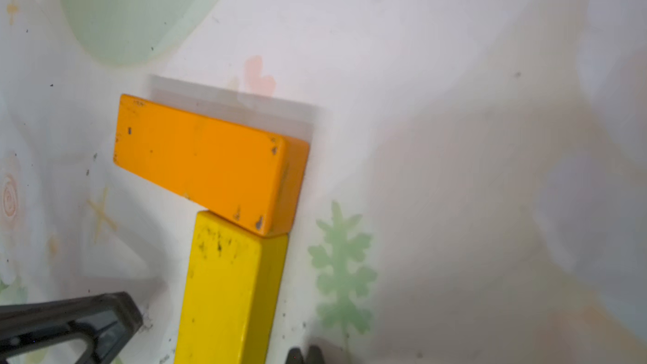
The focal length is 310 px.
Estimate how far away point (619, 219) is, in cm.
6.1
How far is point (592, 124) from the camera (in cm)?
6.2
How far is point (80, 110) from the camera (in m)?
0.173
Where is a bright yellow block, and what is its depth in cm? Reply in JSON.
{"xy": [236, 262], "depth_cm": 9.5}
